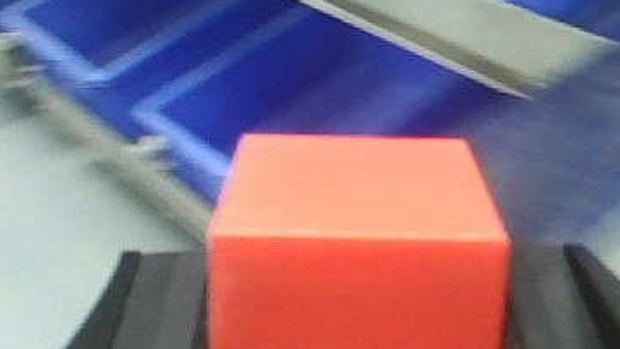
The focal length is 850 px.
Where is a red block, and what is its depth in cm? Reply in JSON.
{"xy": [354, 313], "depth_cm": 10.2}
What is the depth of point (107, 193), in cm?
170.9
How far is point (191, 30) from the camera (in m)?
1.393
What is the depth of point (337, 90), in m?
1.457
